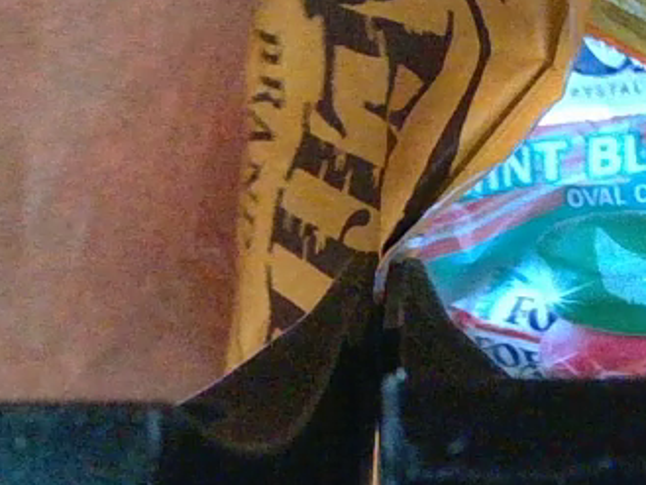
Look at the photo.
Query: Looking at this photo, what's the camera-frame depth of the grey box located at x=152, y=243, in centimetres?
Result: No grey box in this image.
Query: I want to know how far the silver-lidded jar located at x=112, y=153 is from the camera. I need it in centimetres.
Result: Not in this picture.
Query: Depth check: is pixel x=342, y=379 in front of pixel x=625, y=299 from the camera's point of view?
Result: Yes.
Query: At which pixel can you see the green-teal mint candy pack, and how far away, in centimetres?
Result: x=641, y=236, 18.0 centimetres
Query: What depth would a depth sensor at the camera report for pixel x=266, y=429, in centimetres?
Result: 7.2
